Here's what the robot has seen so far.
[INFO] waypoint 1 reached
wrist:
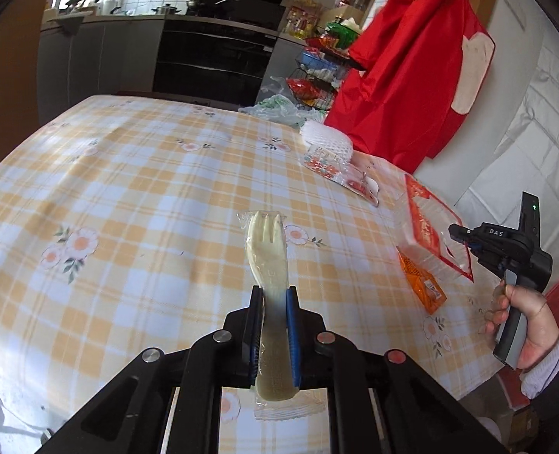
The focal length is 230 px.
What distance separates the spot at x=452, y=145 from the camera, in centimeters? approx. 55.8 cm
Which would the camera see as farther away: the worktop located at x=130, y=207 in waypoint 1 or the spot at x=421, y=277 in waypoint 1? the spot at x=421, y=277 in waypoint 1
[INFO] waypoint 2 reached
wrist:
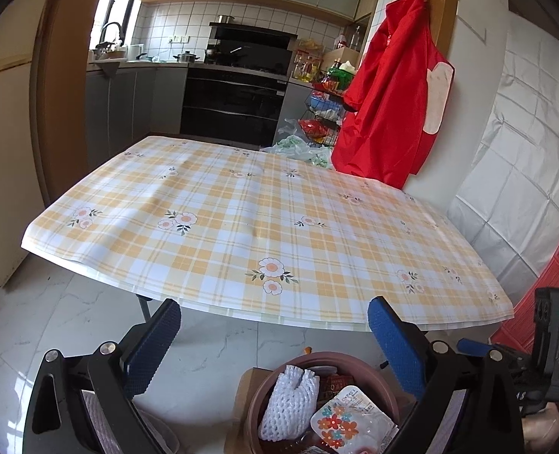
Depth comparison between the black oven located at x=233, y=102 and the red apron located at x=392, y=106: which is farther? the black oven
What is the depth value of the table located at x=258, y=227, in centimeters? approx. 41.4 cm
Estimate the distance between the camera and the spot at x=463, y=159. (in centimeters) approx. 73.2 cm
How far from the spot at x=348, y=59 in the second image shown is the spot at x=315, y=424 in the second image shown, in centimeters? approx. 201.7 cm
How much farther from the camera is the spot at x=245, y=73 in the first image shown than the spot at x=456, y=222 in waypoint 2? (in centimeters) 69.4 cm
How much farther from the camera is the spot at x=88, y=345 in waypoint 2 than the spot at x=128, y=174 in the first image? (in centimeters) 24.5 cm
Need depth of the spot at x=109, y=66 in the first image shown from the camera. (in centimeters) approx. 106.2 cm
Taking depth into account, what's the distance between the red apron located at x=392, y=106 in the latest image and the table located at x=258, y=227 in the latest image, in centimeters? approx. 61.7 cm
